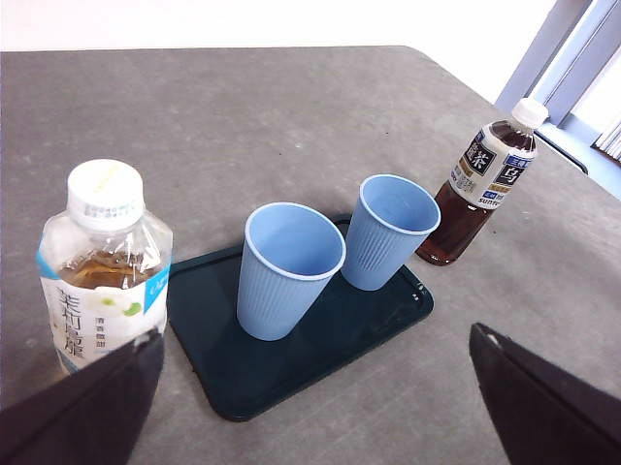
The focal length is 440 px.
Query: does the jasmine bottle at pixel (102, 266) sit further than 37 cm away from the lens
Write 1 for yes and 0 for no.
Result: 0
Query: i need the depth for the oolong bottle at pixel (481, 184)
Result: Close to 46.8 cm.
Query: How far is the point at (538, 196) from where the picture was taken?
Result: Close to 75.5 cm.
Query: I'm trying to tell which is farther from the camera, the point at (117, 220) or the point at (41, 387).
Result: Probably the point at (41, 387).
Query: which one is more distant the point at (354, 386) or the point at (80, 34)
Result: The point at (80, 34) is deeper.
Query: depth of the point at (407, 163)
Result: Its depth is about 70.4 cm.
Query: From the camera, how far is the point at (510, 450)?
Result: It's roughly 10.1 cm from the lens.
